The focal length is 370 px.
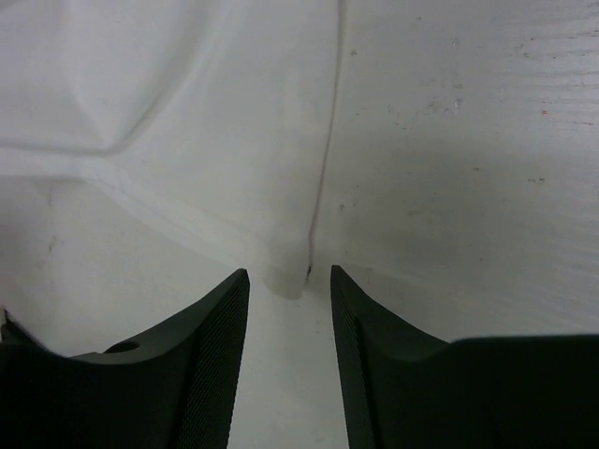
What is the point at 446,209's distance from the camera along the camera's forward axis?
12.9 centimetres

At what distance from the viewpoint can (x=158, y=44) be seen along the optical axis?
0.196 meters

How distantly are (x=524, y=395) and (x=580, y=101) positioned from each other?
107 millimetres

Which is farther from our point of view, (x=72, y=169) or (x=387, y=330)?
(x=72, y=169)

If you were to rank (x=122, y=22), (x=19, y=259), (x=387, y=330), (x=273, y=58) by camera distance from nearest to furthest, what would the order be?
(x=387, y=330) → (x=273, y=58) → (x=122, y=22) → (x=19, y=259)

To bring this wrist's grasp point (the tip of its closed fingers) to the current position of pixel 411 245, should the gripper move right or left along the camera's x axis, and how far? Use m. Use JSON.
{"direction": "right", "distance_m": 0.047}

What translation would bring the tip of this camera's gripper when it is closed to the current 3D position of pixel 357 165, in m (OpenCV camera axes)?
(0.027, -0.044, -0.004)

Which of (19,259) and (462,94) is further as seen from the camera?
(19,259)

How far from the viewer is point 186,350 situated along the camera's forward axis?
0.237ft

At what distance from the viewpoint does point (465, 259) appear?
129 mm

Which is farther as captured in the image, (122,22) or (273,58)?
(122,22)

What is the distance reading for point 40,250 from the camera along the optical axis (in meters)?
0.336

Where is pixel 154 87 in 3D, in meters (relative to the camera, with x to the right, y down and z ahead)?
(-0.082, -0.078, 0.204)

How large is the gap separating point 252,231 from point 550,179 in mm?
125

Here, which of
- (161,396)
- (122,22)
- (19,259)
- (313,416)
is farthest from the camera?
(19,259)

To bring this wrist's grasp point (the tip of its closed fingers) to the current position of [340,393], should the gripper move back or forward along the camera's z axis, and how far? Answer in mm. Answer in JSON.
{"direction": "forward", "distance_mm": 22}

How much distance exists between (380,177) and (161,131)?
133 mm

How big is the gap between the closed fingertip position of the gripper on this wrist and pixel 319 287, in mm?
23

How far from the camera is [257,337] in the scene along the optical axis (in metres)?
0.195

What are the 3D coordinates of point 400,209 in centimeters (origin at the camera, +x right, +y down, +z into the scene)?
(3.7, -0.7, 13.9)

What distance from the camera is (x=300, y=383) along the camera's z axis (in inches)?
7.25

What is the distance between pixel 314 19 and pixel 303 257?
9.9cm

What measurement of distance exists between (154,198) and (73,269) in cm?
14.1

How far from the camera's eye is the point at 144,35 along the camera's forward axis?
20.1 centimetres

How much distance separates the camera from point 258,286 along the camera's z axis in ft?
0.615

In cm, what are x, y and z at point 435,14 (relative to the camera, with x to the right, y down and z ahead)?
(4.4, -7.0, 11.9)
